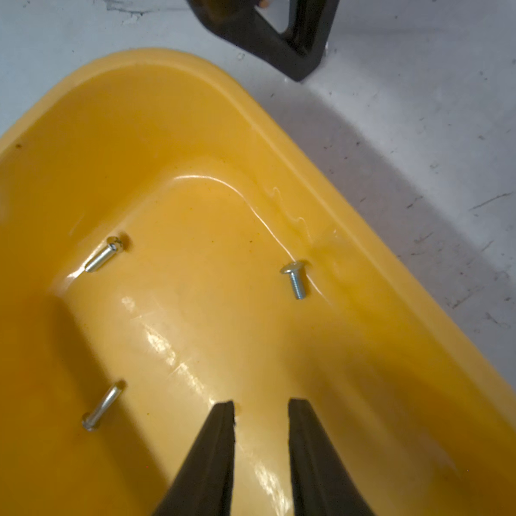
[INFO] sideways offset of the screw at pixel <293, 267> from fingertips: Right: 1.6 cm
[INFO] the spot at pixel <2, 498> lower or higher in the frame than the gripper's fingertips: Lower
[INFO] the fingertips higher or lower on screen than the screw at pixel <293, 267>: Lower
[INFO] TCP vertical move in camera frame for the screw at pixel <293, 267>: Up
